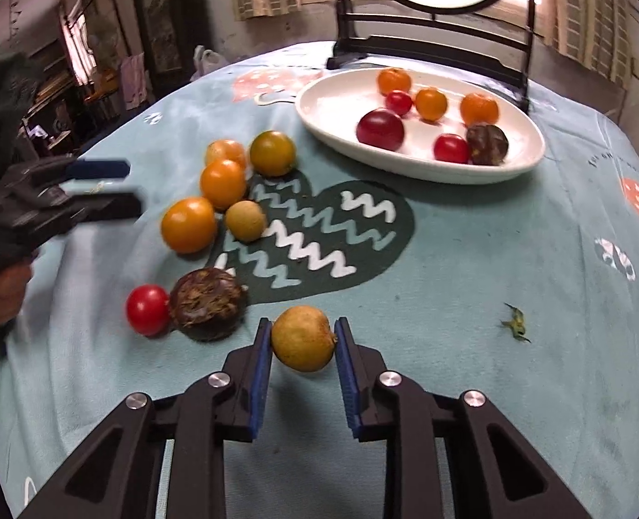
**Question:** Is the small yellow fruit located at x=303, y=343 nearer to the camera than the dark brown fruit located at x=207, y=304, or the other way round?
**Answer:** small yellow fruit

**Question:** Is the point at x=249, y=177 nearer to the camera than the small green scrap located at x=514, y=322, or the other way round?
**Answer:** small green scrap located at x=514, y=322

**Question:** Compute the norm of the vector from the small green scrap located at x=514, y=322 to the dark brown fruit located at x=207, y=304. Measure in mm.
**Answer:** 164

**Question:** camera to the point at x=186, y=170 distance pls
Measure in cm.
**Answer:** 24.7

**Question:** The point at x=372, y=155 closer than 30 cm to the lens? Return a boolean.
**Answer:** True

